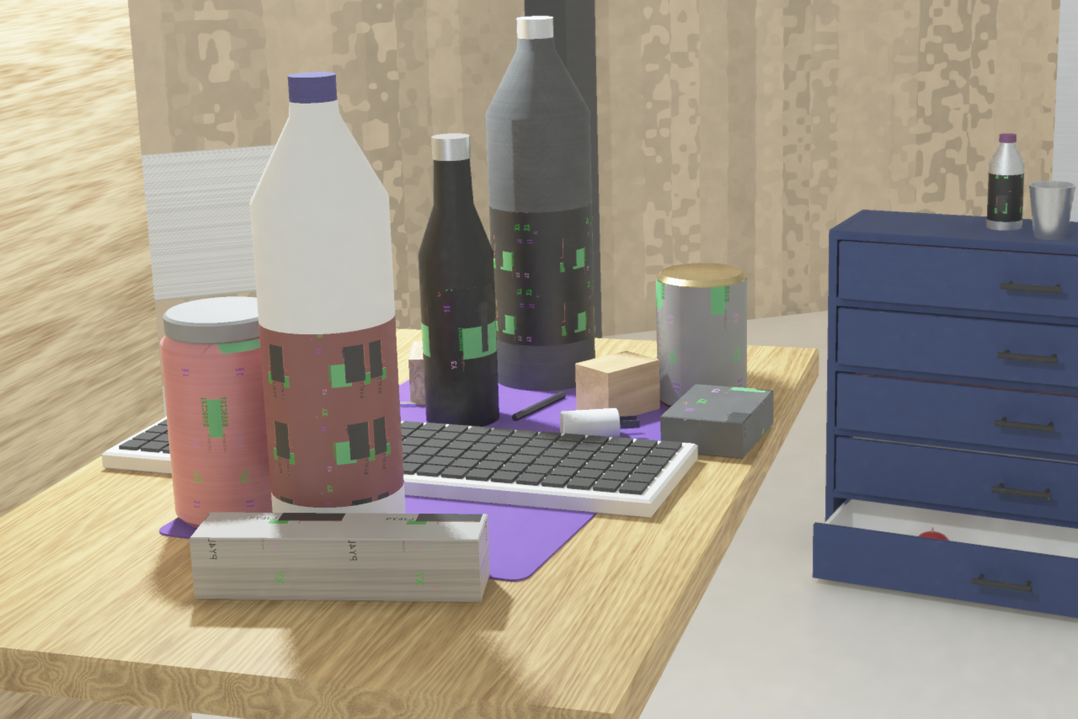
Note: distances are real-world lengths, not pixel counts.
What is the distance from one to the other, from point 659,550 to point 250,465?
282 mm

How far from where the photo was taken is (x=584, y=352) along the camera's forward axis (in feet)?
5.027

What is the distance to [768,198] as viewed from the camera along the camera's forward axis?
5.090 metres

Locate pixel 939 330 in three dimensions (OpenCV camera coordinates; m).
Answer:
(0.711, -0.052, 3.166)

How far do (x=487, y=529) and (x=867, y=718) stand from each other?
1.776 m

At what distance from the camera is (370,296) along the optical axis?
112.1cm

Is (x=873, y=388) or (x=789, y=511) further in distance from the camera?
(x=789, y=511)

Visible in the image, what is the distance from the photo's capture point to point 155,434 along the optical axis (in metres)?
1.390

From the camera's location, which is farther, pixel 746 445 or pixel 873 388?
pixel 873 388

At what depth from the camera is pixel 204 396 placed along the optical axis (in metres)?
1.189

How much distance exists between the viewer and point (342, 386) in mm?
1124

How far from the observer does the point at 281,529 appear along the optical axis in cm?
110.6

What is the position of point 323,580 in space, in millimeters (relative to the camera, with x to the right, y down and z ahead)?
(-132, 136, 1095)

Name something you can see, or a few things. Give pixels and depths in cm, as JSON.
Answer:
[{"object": "jar", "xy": [216, 408], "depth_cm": 119.1}, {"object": "charger", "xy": [596, 422], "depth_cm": 138.3}]

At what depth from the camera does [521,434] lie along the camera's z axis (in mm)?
1361

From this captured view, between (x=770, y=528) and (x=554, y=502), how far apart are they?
7.738ft

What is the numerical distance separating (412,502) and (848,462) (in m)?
2.149

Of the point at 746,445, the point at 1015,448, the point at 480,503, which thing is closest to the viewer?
the point at 480,503
